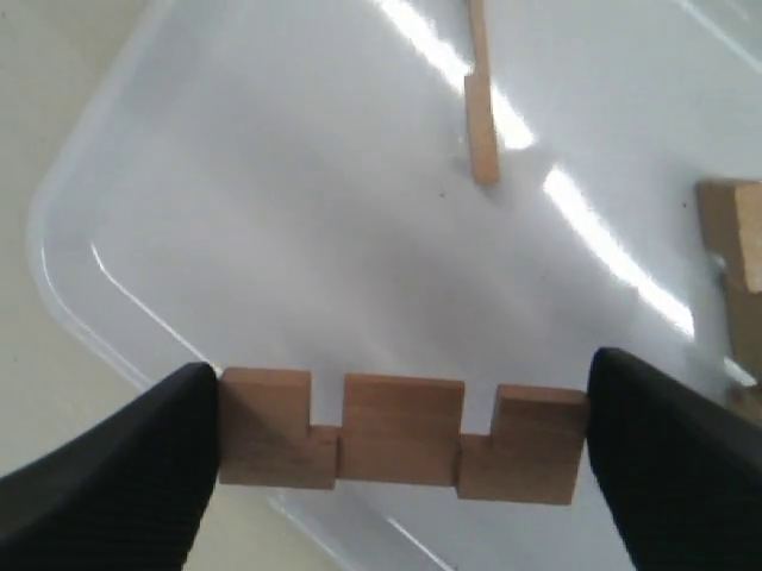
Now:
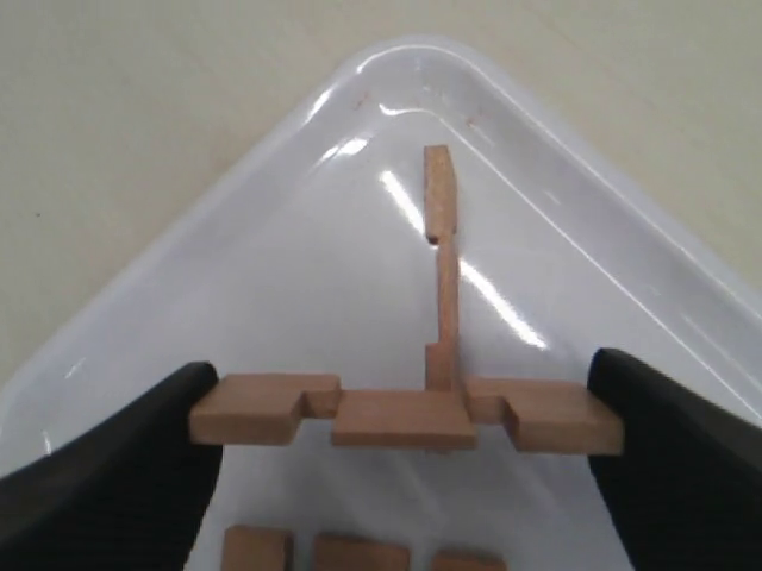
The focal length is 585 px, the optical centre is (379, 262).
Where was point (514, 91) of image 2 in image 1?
out of view
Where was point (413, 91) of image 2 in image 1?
out of view
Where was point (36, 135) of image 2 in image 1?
out of view
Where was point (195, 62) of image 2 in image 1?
out of view
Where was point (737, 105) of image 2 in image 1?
out of view
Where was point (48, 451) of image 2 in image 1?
[95, 264]
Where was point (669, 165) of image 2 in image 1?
out of view
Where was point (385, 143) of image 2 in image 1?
out of view
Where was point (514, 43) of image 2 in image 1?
out of view
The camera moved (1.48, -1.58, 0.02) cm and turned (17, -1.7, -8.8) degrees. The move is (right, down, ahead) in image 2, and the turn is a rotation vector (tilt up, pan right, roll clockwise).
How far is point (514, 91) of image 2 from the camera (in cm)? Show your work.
In image 1: out of view, so can't triangulate
Depth by eye ≈ 17.7 cm
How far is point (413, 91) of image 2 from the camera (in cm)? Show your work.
In image 1: out of view, so can't triangulate
Depth by eye ≈ 18.0 cm
